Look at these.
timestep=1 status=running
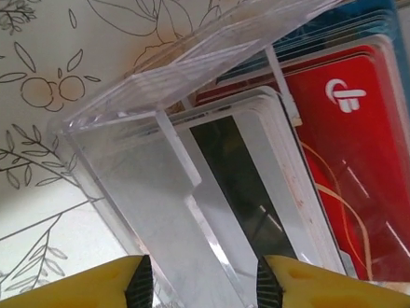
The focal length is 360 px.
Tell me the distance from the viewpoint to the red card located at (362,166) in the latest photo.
about 105 mm
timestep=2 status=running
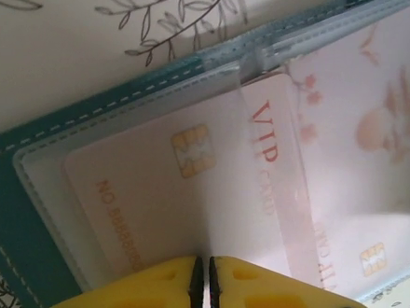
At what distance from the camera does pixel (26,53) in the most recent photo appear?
about 71 mm
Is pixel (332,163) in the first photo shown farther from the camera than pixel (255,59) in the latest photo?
yes
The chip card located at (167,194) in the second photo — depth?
about 86 mm
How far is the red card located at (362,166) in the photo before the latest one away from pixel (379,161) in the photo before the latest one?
about 5 mm
